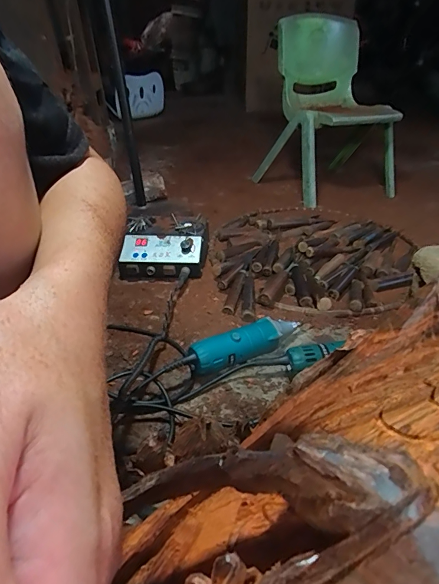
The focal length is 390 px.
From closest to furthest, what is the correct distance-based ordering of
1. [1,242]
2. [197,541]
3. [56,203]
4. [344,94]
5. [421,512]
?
[421,512], [197,541], [1,242], [56,203], [344,94]

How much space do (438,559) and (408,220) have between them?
1458 millimetres

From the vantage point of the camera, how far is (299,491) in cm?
10.0

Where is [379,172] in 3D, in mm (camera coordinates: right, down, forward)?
(646, -483, 1541)

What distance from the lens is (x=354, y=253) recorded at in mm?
926

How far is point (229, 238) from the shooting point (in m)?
0.960

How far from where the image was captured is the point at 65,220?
0.230 metres

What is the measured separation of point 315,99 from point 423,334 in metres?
1.432

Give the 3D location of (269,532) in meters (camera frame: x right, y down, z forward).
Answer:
(0.016, 0.077, 0.124)

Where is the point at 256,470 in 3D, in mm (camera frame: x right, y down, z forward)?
(10, 49, 107)

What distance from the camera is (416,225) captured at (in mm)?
1327

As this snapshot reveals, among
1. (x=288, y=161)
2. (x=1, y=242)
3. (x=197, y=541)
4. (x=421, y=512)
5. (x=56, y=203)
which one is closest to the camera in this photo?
(x=421, y=512)

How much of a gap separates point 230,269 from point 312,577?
778 mm

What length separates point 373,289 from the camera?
77.9 cm

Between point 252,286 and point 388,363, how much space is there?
0.644 meters

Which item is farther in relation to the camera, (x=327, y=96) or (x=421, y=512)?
(x=327, y=96)

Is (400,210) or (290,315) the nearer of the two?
(290,315)

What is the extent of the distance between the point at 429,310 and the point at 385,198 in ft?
4.773

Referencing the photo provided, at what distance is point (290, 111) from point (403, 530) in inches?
51.46

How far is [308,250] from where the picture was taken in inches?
33.83

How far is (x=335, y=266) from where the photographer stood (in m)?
0.857

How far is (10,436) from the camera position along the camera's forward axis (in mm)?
90
